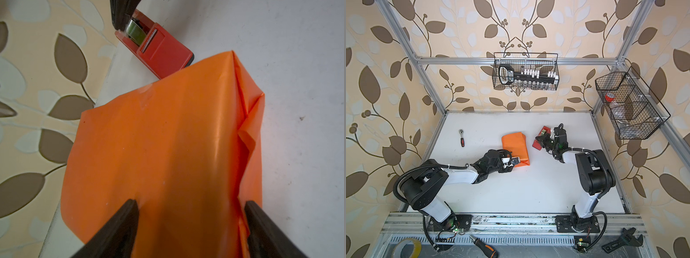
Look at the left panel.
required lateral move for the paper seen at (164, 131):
Left
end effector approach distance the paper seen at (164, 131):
3.1 centimeters
